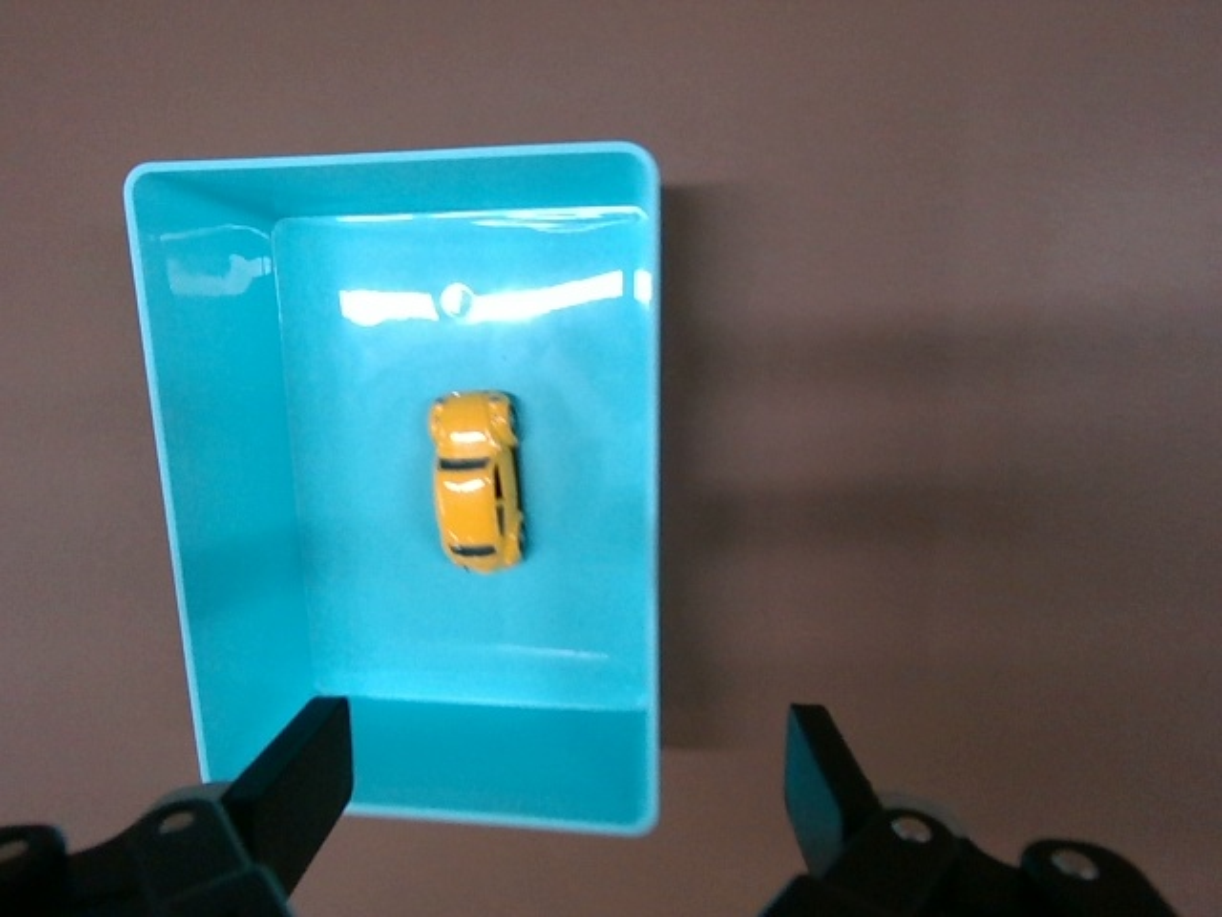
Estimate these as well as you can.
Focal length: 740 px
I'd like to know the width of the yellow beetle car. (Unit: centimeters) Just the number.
5

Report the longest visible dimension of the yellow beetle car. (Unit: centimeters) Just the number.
10

